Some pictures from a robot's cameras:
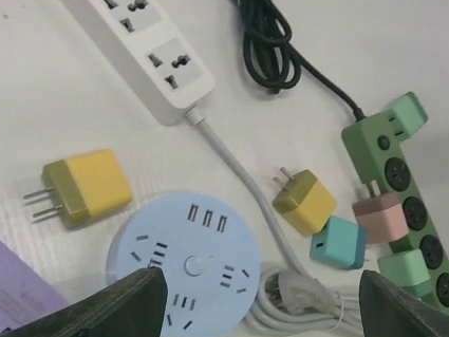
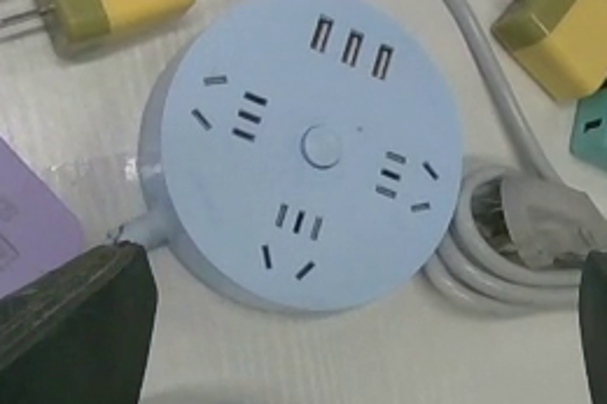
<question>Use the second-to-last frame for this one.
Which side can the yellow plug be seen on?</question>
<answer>right</answer>
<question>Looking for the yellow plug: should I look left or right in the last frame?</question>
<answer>right</answer>
